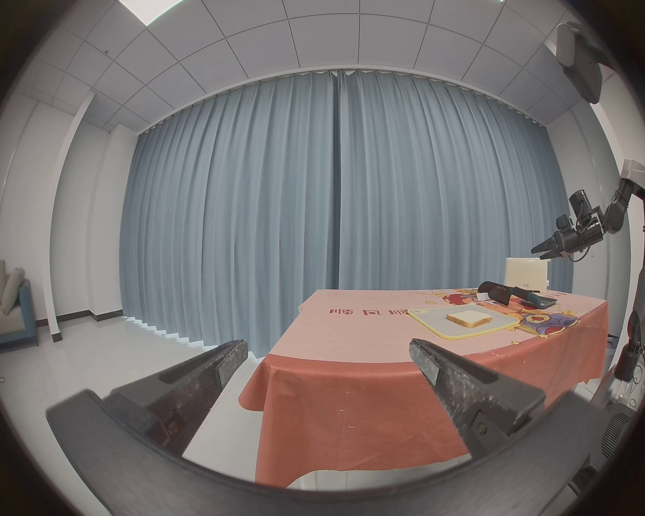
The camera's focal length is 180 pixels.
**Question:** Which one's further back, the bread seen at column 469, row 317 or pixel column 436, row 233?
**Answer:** Pixel column 436, row 233 is deeper.

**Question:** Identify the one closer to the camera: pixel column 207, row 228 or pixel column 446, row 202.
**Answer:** Pixel column 446, row 202 is closest.

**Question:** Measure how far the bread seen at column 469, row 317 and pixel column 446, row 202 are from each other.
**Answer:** It comes to 1.23 meters.

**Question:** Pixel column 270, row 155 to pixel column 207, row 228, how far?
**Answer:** I'd say 0.87 meters.

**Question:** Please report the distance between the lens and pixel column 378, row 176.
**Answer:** 1.28 meters or so.

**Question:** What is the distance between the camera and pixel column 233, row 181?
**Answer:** 1.38 meters.

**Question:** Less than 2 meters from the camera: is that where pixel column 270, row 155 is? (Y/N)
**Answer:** Y

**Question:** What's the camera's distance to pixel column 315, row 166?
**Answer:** It's 1.29 meters away.

